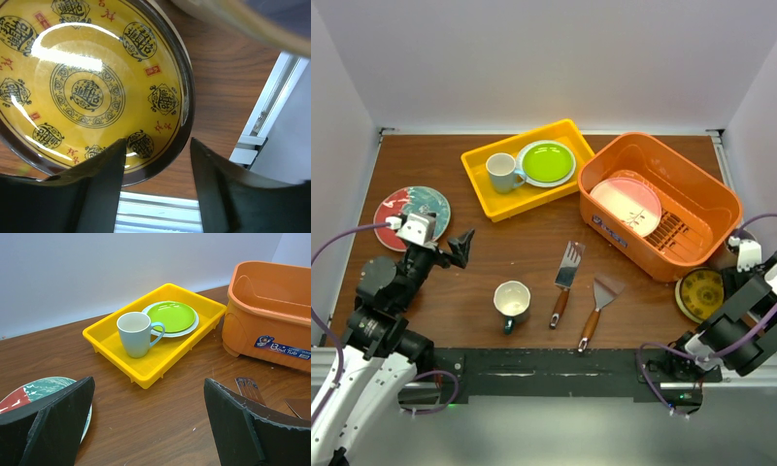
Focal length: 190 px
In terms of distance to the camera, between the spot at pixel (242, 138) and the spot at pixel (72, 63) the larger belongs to the spot at pixel (242, 138).
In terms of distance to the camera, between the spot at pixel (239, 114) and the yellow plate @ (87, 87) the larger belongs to the spot at pixel (239, 114).
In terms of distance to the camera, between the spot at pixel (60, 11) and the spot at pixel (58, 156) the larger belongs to the spot at pixel (58, 156).
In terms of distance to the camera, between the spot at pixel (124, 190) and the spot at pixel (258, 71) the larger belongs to the spot at pixel (124, 190).
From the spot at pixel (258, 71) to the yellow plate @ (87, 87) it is 129 millimeters.
